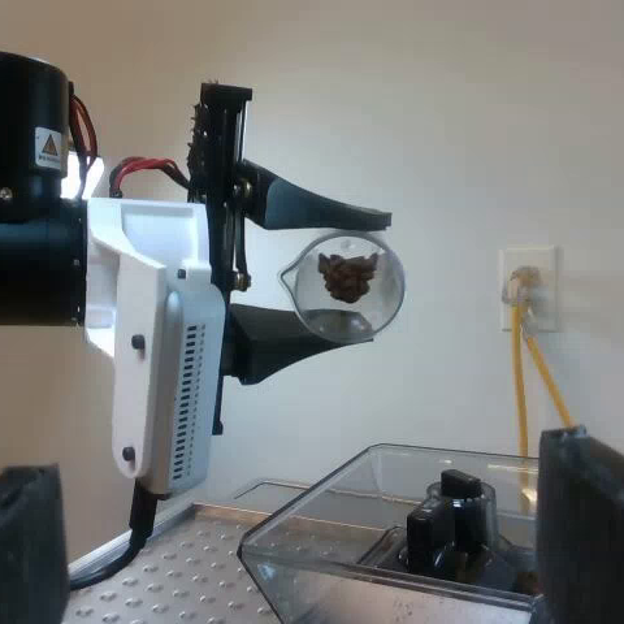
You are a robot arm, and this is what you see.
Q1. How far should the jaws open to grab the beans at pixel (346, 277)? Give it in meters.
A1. 0.024 meters.

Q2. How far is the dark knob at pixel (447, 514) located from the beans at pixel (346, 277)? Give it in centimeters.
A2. 12.2 centimeters.

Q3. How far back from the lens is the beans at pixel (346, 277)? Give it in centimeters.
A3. 39.2 centimeters.

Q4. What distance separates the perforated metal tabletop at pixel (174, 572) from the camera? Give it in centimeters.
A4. 45.9 centimeters.

